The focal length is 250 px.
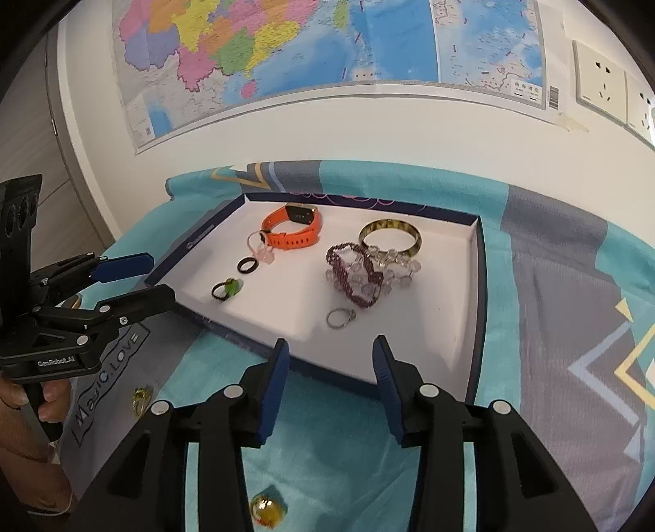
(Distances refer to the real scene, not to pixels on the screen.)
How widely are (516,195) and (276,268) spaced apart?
29.2 centimetres

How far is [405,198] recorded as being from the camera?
11.82 inches

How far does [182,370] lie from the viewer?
6.72 inches

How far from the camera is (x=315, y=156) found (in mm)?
338

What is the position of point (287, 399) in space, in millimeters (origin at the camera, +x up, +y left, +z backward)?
(-76, 27, -149)

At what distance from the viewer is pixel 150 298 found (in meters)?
0.126

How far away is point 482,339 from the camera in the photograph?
4.89 inches

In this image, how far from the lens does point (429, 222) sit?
0.778 ft

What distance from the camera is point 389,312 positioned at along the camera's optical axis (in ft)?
0.608

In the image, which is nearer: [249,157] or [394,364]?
[394,364]

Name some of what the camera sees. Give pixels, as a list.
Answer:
- amber-stoned ring (267, 511)
- silver ring (340, 318)

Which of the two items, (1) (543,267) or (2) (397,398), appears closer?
(2) (397,398)

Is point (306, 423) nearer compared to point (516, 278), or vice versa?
point (306, 423)

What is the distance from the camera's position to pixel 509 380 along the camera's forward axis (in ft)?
0.421

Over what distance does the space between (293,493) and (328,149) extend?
379 mm

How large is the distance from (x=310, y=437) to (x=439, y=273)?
165 millimetres

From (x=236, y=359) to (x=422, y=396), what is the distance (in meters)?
0.145

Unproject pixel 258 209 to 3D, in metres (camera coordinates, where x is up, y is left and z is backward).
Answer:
(0.099, 0.096, -0.320)
